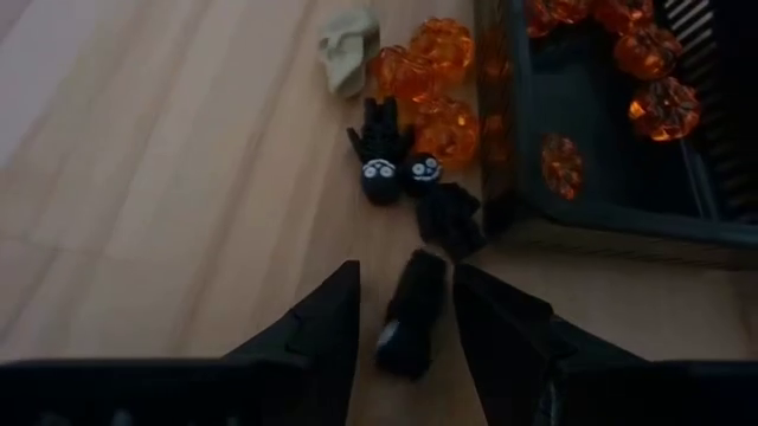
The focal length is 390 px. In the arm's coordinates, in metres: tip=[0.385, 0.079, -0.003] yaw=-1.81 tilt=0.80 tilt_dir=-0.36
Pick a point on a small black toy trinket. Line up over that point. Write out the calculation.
Small black toy trinket: pixel (411, 310)
Where the gripper would land: (417, 283)
Gap right in the picture ~ -0.003 m
Gap up in the picture ~ -0.009 m
Picture right, in the arm's axes = (cos(yaw), sin(yaw)) = (cos(-1.81), sin(-1.81)) = (-0.237, -0.972)
Picture up, in the arm's axes = (-sin(yaw), cos(yaw)) = (0.972, -0.237)
Move = gap right * picture right + gap up * picture up = -0.003 * (-0.237, -0.972) + (-0.009) * (0.972, -0.237) = (-0.008, 0.005) m
New position = tip + move = (0.385, 0.079) + (-0.008, 0.005) = (0.377, 0.084) m
Distance to move = sqrt((-0.008)**2 + 0.005**2) = 0.009 m
Lined up to begin with (within 0.02 m)? 0.009 < 0.02, so yes
